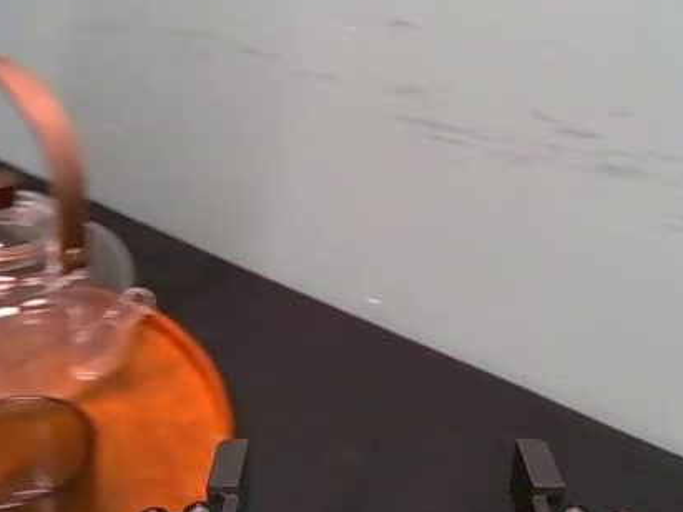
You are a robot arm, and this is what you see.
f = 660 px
depth to the tray near (165,424): 37.5 cm
nearer the camera, the surface at (256,428) or the surface at (80,93): the surface at (256,428)
distant one of the surface at (452,311), the surface at (34,248): the surface at (452,311)
measured depth of the surface at (299,140): 50.0 cm
viewer distance to the surface at (663,206): 37.7 cm
distance from camera to the surface at (459,57): 41.5 cm
distance between the tray near (165,424) and the surface at (663,206): 31.5 cm
